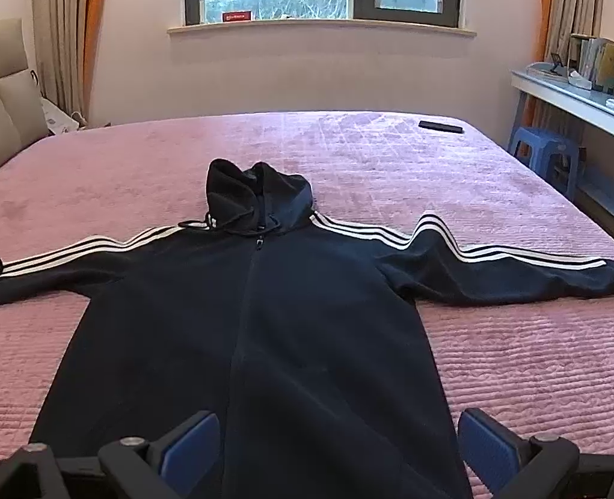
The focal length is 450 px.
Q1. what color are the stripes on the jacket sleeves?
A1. The sleeve stripes are white.

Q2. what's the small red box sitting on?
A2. It's on the window sill.

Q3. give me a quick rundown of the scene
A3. A dark zip-up hooded jacket is laid out on a bed with its sleeves spread wide, and two gripper fingers show at the bottom edge. Behind the bed there's a window with a sill, curtains at both sides, and a desk with books and a stool on the right.

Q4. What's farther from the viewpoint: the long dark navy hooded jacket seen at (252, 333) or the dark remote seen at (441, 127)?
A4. the dark remote

